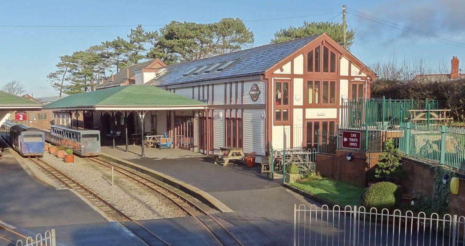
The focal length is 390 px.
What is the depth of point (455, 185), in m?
8.961
